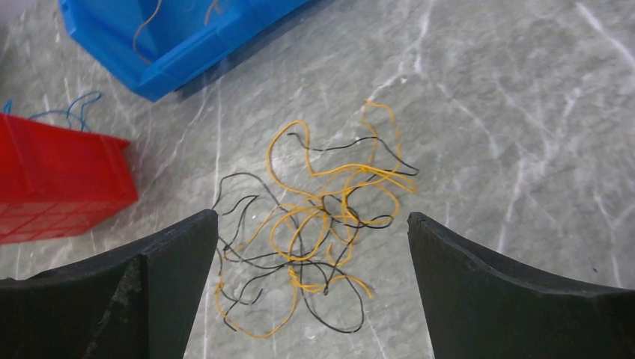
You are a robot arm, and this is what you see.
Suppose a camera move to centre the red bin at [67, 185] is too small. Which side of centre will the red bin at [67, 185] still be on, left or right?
left
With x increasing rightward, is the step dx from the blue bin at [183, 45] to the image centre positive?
yes
